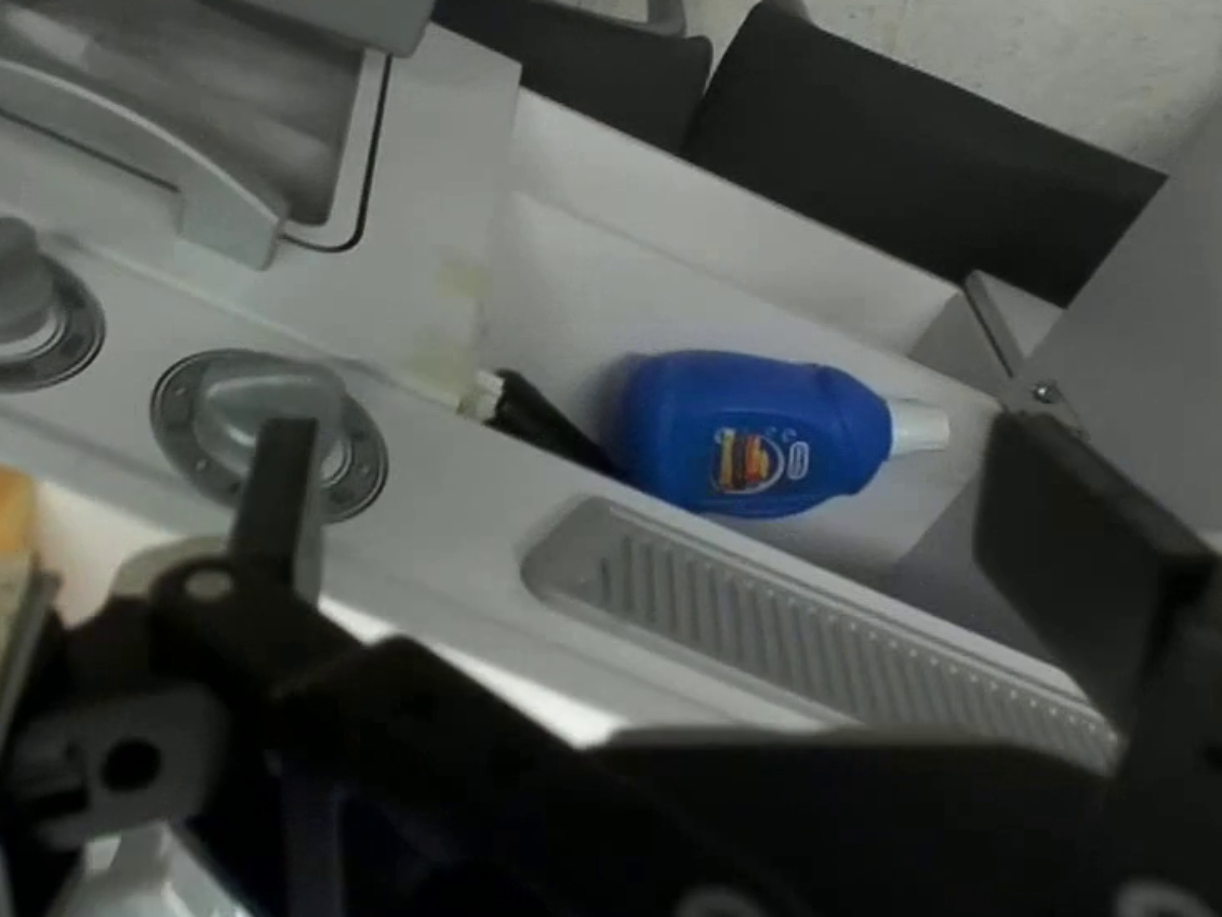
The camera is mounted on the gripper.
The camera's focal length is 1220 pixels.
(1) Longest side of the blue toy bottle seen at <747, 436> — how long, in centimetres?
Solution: 11.6
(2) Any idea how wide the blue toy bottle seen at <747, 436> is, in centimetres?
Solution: 6.6
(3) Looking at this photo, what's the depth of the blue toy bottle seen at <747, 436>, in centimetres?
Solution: 48.1
